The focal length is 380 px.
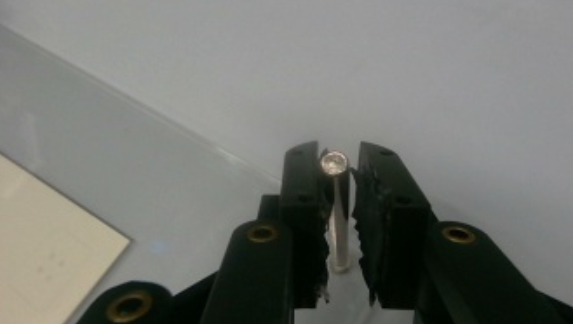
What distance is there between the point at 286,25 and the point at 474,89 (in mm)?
106

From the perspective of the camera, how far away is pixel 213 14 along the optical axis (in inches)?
9.02

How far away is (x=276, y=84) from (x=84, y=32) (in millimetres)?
138

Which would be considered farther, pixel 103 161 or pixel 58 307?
pixel 103 161

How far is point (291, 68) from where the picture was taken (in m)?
0.194

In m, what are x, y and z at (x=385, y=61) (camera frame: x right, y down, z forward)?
(0.050, -0.050, 0.186)

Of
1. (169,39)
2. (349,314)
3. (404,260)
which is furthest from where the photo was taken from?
(169,39)

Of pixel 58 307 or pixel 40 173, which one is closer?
pixel 58 307

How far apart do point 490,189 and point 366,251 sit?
8.2 cm

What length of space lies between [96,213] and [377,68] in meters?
0.144

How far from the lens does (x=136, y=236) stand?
0.504 feet

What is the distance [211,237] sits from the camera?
0.148 metres

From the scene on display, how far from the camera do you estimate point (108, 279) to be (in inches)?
5.69

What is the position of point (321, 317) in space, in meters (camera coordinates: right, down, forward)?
(0.012, 0.052, 0.126)

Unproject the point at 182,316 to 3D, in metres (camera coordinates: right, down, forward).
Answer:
(-0.017, 0.025, 0.063)

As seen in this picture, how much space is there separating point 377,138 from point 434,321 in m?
0.102

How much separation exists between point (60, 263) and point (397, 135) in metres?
0.147

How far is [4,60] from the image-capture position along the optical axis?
0.774 feet

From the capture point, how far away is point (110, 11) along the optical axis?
248mm

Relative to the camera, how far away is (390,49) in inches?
7.48

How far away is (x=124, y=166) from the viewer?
0.571 ft

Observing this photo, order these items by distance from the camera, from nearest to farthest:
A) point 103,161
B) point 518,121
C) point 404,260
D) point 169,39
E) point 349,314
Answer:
1. point 404,260
2. point 349,314
3. point 518,121
4. point 103,161
5. point 169,39

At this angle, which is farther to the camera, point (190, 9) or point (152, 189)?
point (190, 9)
